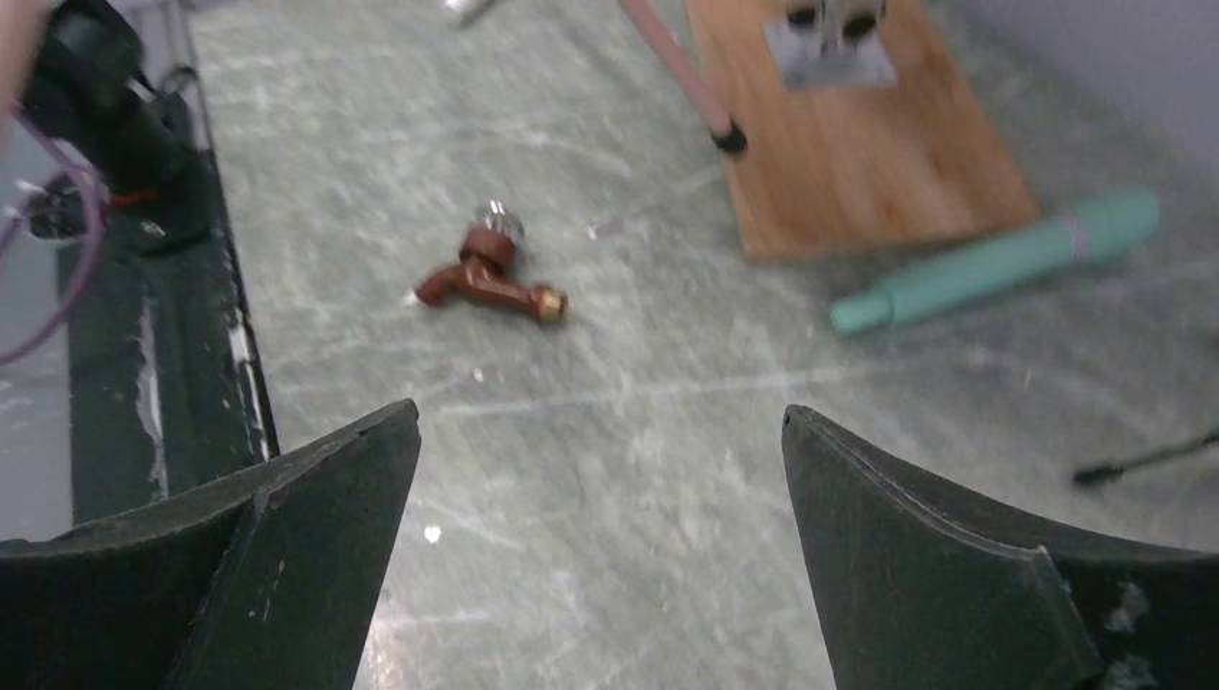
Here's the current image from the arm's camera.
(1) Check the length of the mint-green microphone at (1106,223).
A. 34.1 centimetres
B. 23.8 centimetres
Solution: B. 23.8 centimetres
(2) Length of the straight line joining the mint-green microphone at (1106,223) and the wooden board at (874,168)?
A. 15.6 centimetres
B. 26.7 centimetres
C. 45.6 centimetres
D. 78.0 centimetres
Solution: A. 15.6 centimetres
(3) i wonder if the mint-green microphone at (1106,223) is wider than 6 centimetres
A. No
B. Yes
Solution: A. No
